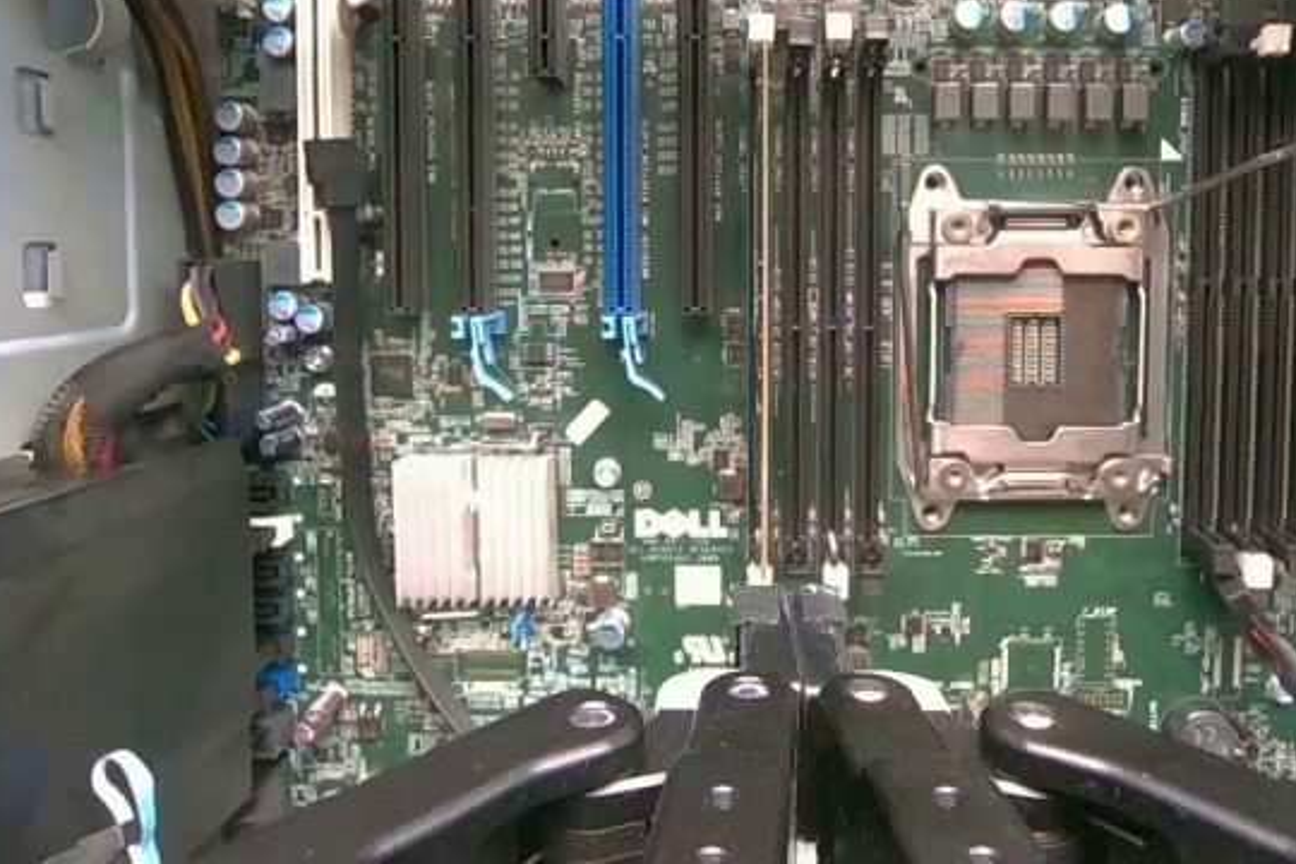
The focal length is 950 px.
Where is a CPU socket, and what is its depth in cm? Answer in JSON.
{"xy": [1035, 306], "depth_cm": 26.5}
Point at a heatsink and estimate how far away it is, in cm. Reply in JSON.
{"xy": [476, 514], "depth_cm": 26.2}
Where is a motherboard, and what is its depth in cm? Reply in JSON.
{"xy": [778, 274], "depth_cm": 26.6}
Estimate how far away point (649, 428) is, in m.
0.270
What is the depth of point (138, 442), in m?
0.214
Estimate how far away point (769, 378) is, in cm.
26.2
